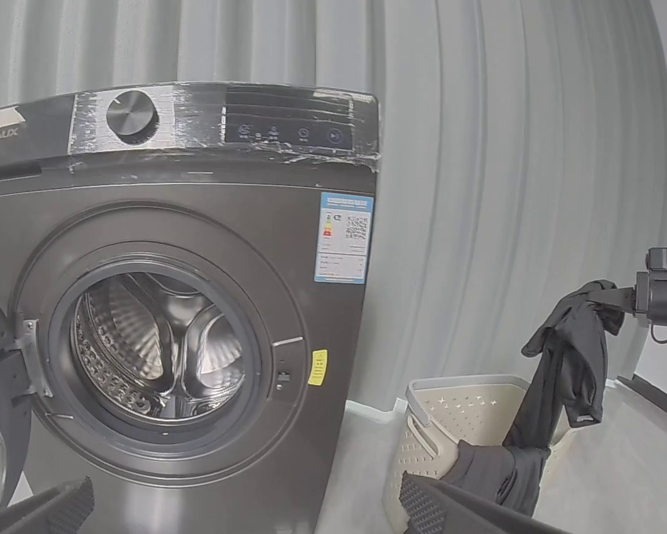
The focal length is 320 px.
- Let me know whether the spot at x=277, y=340 is farther from the camera than 30cm. Yes or no?
= Yes.
- Which has the larger distance to the camera, the spot at x=389, y=210 or the machine located at x=178, y=316?
= spot at x=389, y=210
- Give me the depth of the spot at x=326, y=528. (in cm) Just the number.
= 61.7
- the camera and the spot at x=164, y=405 less than 40cm apart? Yes or no?
= No.
- Tell me how far it is between the spot at x=389, y=210 and the machine located at x=178, y=316. (in cm) Just the number.
= 72.9
- Is the spot at x=402, y=206 nearer the camera than the spot at x=59, y=324, or is it the reverse?
= spot at x=59, y=324
- What's the range from the camera to the spot at x=87, y=435, in cm? Just the number.
= 36.8
- Taking depth into account, what's the distance between the spot at x=277, y=340 and the spot at x=164, y=405, in cm? Just the number.
= 44.5
